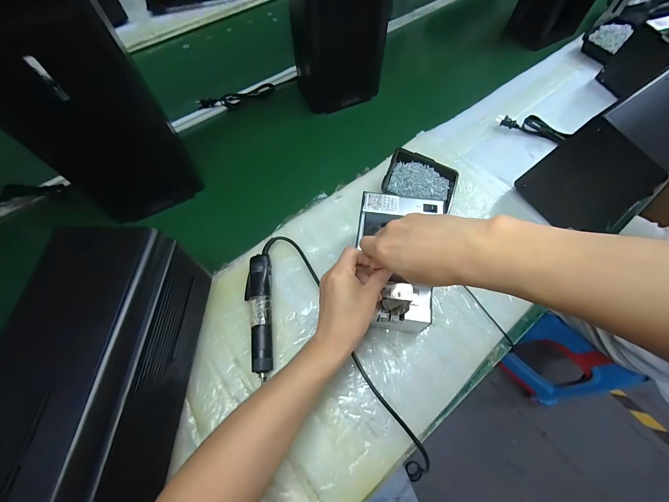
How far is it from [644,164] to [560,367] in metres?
0.91

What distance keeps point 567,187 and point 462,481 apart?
1.04 metres

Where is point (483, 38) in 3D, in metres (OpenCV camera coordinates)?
(0.728, -1.037, 1.407)

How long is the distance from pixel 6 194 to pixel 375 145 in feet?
2.87

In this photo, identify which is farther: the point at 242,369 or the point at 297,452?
the point at 242,369

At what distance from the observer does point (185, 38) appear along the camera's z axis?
0.93 meters

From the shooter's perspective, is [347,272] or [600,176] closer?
[347,272]

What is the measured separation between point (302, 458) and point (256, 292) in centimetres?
25.8

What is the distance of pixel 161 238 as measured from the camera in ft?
1.22

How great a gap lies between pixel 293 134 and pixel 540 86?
699 mm

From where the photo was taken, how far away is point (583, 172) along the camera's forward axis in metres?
0.50

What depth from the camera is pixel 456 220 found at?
24.5cm

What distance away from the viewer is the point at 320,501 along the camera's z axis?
15.61 inches

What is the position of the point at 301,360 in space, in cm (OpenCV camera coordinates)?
(-3.7, 12.2, 32.0)

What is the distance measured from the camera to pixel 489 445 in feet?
3.46

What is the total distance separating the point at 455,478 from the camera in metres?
1.00

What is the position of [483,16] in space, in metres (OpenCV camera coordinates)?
(0.706, -1.114, 1.369)

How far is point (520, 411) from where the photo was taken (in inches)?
43.15

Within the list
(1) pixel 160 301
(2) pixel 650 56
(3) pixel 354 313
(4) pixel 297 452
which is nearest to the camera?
(3) pixel 354 313

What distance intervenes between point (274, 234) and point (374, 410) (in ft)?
1.16

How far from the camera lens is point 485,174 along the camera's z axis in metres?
0.65

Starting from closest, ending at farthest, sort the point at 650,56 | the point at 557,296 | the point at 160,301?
the point at 557,296
the point at 160,301
the point at 650,56
